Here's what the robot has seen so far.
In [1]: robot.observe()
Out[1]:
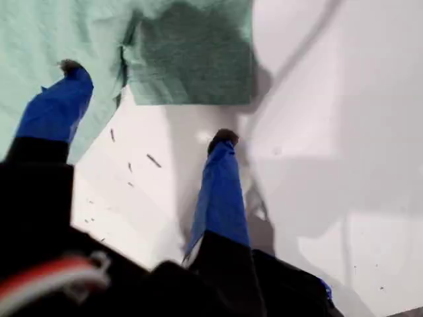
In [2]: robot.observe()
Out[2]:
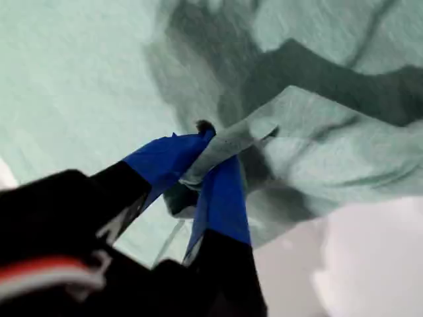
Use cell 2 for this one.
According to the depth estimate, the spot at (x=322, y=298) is twenty-three centimetres from the camera.
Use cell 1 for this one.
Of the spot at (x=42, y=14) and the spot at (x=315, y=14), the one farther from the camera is the spot at (x=42, y=14).
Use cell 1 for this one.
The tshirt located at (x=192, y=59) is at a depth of twenty centimetres.
